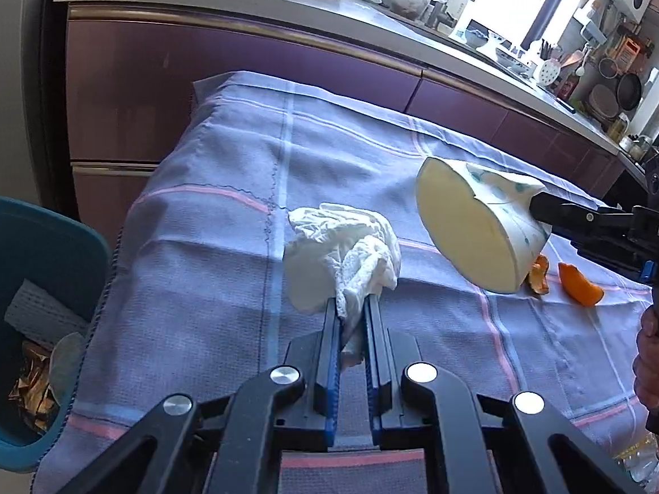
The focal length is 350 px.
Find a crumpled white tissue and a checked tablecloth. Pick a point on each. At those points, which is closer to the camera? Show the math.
Crumpled white tissue: pixel (341, 260), depth ≈ 12.8 cm
Checked tablecloth: pixel (210, 248), depth ≈ 19.1 cm
Depths: 12.8 < 19.1
Answer: crumpled white tissue
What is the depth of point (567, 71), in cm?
151.4
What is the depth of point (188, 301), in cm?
16.3
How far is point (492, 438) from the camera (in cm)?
6.4
